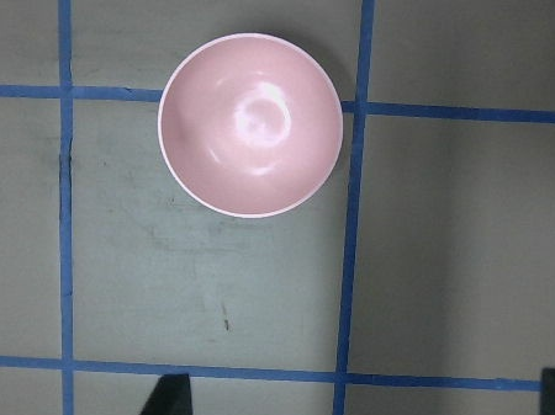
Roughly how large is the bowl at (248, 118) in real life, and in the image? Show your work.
Physical size ~ 13.4 cm
Opposite edges: (250, 33), (250, 217)
Size in pixels = 217 - 33 = 184 px
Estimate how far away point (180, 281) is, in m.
0.49
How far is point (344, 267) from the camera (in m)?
0.49
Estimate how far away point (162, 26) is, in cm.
45.7
